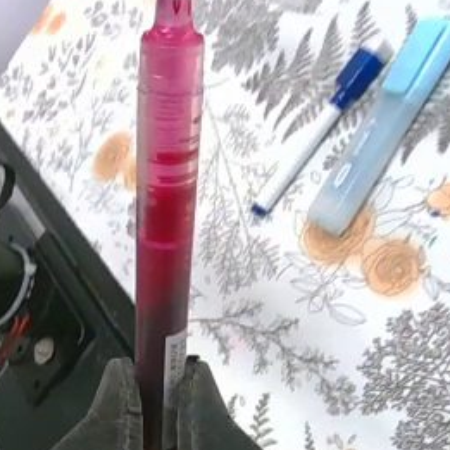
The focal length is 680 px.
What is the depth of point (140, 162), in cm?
10.6
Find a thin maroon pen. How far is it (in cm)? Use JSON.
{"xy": [173, 49], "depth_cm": 9.4}
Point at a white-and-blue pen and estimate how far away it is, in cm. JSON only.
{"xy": [356, 76], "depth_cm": 35.6}
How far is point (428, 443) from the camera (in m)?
0.28
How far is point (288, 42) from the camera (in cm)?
41.6
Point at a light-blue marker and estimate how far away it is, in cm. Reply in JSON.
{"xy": [425, 57], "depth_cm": 32.3}
